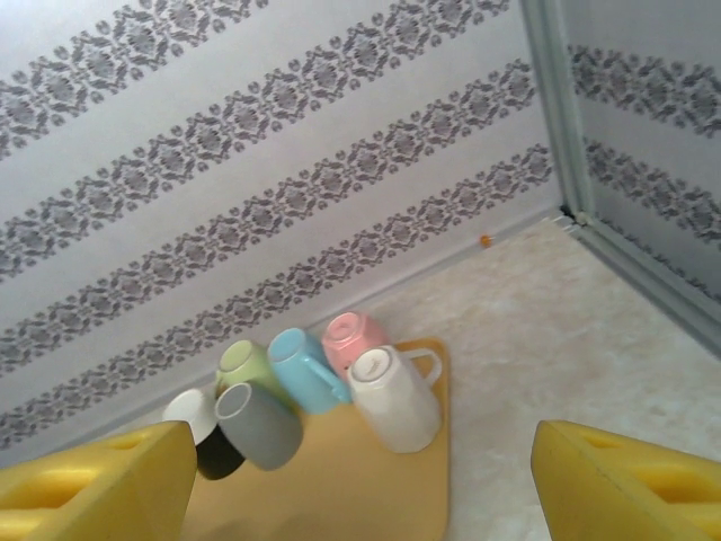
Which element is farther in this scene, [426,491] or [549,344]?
[549,344]

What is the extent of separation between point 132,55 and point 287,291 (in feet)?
1.294

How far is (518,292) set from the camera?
2.001ft

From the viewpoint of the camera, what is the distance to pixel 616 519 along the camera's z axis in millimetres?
65

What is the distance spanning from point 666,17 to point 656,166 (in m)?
0.169

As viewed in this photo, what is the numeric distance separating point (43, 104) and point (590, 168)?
2.457 feet

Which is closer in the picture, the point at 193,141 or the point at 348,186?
the point at 193,141

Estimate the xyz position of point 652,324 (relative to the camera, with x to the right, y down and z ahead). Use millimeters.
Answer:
(325, 54, 488)

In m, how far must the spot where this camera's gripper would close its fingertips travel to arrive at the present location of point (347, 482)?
0.459

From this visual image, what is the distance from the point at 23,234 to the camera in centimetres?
62.4

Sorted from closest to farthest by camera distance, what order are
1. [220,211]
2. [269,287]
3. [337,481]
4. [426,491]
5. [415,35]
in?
[426,491] → [337,481] → [415,35] → [220,211] → [269,287]

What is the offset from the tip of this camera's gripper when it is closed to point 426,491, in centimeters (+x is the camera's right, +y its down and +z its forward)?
(6.7, 18.9, 36.3)

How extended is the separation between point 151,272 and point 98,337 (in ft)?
0.532

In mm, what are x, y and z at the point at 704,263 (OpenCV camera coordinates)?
(397, -14, 506)

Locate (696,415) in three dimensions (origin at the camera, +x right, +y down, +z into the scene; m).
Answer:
(0.309, 0.129, 0.402)

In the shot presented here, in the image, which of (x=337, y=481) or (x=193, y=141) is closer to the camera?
(x=337, y=481)

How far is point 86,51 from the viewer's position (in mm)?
524

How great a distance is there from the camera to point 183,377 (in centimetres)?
80.4

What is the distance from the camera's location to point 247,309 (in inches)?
29.58

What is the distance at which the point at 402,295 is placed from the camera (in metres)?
0.714

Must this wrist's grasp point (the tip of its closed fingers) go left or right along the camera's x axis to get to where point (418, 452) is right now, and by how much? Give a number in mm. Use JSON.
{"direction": "right", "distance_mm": 64}

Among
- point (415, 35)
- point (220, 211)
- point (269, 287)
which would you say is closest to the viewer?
point (415, 35)

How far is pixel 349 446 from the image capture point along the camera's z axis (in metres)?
0.540

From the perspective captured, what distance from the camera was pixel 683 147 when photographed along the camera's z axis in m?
0.453

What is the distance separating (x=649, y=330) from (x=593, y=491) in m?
0.499

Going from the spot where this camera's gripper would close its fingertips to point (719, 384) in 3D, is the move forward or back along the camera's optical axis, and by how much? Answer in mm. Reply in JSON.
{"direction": "forward", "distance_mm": 319}

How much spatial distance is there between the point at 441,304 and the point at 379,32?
380mm
